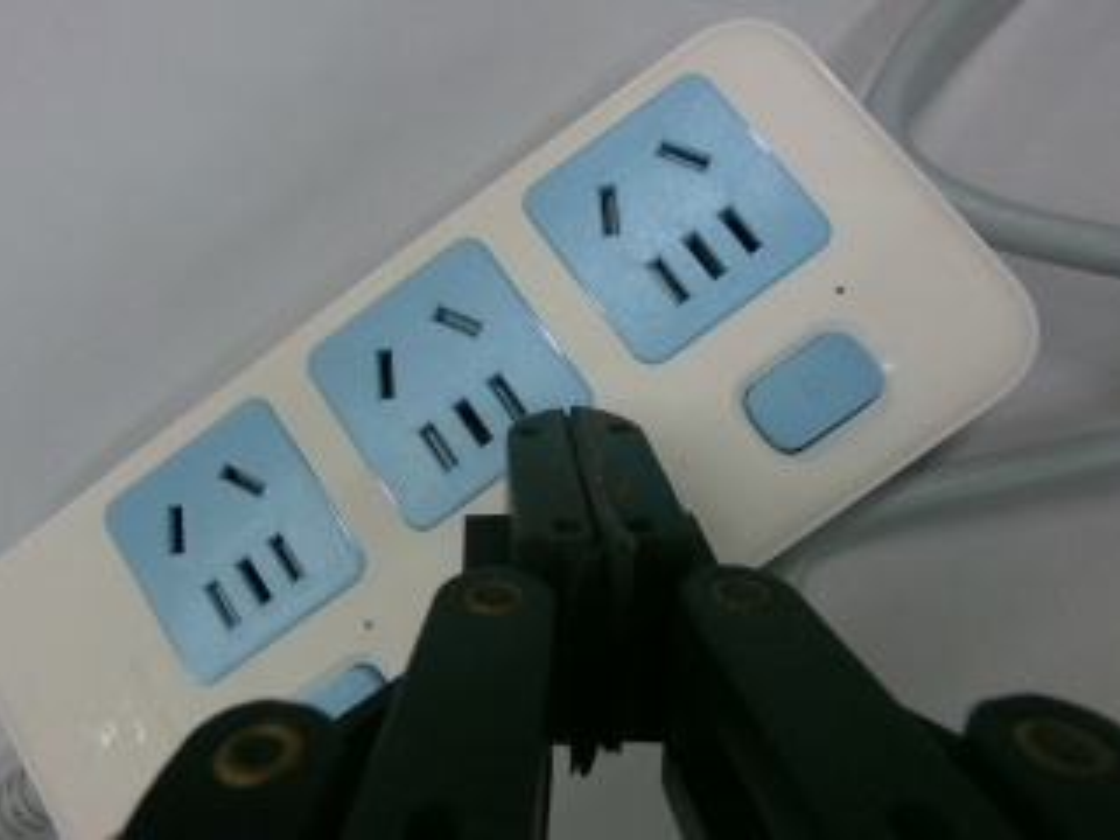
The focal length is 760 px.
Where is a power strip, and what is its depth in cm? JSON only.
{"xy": [715, 274], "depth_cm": 11.3}
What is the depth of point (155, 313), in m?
0.161
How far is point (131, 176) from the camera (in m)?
0.167
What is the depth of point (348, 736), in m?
0.061
